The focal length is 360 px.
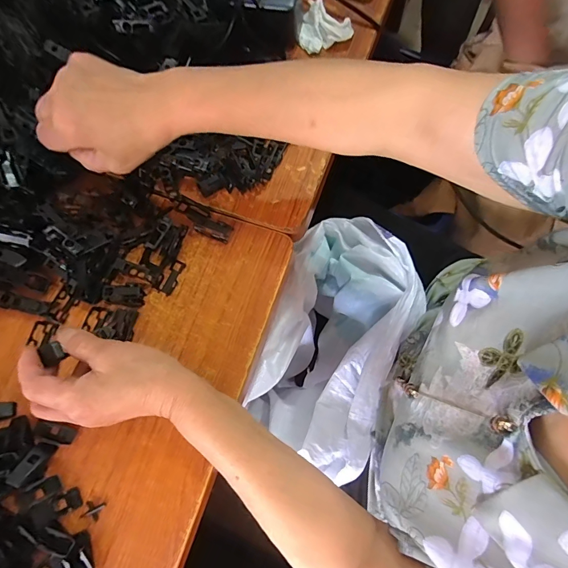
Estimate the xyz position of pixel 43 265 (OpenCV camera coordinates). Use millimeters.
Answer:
(-243, -16, 397)

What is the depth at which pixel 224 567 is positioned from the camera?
0.559m

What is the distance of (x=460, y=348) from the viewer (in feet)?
0.902

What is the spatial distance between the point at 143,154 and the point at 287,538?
1.170 ft

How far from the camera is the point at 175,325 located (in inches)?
15.31

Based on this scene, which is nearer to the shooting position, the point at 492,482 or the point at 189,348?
the point at 492,482

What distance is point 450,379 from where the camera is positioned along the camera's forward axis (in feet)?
0.893

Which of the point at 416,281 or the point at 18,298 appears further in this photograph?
the point at 416,281

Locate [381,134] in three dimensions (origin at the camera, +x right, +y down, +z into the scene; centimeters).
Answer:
(8.4, -12.4, 31.2)

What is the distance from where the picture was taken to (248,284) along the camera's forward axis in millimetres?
397

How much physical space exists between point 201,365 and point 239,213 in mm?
172

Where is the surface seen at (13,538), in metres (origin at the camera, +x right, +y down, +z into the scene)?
(-0.238, 0.227, 0.326)

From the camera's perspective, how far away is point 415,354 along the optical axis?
0.390 m

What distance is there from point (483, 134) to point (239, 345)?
0.916 feet

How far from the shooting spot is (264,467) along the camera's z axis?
0.975 ft

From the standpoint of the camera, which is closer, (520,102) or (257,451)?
(520,102)

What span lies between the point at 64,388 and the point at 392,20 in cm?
164.3

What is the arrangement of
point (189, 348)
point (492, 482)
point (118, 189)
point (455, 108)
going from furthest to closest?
point (118, 189) → point (189, 348) → point (455, 108) → point (492, 482)

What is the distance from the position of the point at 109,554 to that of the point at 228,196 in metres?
0.372

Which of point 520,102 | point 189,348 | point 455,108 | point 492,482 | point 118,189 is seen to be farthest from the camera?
point 118,189

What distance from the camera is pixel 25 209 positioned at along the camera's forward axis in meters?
0.408

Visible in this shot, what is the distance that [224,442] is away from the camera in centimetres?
30.1

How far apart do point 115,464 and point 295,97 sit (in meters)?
0.370
